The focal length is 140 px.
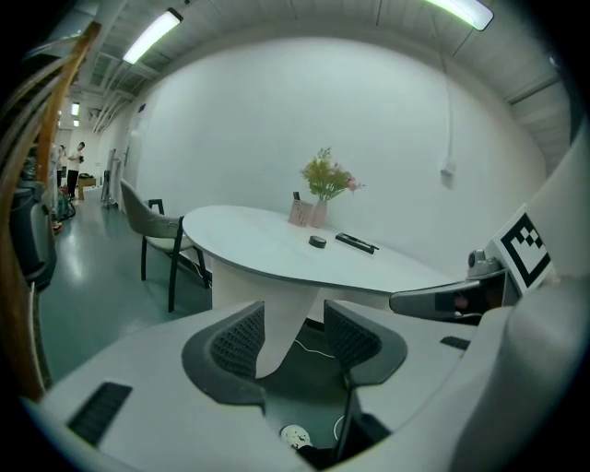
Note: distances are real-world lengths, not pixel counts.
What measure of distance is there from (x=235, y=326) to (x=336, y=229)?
2.537ft

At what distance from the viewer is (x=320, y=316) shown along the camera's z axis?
2.988ft

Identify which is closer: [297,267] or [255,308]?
[255,308]

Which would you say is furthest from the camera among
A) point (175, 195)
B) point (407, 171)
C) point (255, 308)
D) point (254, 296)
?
point (175, 195)

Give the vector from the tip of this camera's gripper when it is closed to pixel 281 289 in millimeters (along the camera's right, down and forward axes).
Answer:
(-39, 88, 216)

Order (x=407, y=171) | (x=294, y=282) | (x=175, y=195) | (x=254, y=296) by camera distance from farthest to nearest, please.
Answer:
(x=175, y=195) > (x=407, y=171) > (x=254, y=296) > (x=294, y=282)

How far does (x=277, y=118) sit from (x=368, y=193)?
733 mm

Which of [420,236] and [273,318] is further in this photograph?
[420,236]

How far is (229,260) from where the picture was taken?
210mm

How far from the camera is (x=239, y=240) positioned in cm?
29.2

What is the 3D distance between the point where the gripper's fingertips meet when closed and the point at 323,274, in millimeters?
152

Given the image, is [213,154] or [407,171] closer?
[407,171]

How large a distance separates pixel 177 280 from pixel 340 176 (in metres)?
1.441

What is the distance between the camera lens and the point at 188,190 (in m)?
1.004

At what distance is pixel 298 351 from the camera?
72.8 centimetres

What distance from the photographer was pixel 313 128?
0.713m

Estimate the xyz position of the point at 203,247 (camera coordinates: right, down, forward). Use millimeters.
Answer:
(-158, 26, 218)

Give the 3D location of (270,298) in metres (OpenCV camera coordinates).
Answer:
(-0.059, 0.164, 0.326)

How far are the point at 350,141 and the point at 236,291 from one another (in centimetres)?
89.1

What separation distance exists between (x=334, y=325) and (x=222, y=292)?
356mm

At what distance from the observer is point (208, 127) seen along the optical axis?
0.871 meters

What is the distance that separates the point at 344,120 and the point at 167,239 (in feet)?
4.250

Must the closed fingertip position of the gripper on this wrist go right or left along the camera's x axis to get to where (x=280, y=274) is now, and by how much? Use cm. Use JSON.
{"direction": "left", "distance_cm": 3.0}

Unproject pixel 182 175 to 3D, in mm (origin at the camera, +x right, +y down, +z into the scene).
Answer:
(-1005, -510, 1005)

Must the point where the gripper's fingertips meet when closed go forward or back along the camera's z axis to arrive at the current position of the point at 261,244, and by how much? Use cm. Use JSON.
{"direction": "forward", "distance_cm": 19.2}

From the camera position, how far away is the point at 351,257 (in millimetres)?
392

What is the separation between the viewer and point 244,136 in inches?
32.12
